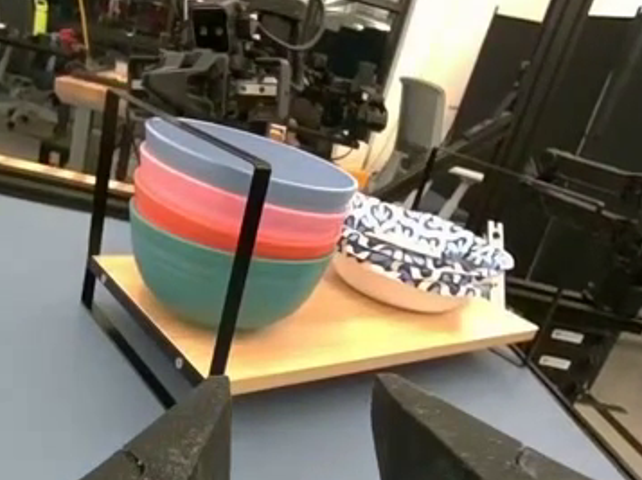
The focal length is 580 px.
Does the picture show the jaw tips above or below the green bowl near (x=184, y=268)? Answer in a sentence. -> In the picture, the jaw tips are below the green bowl near (x=184, y=268).
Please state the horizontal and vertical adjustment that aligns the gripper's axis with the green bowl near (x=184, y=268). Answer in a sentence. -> It's 5.1 centimetres to the left and 5.0 centimetres down in the gripper's frame.
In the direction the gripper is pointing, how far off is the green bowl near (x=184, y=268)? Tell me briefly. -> Something like 25.3 centimetres.
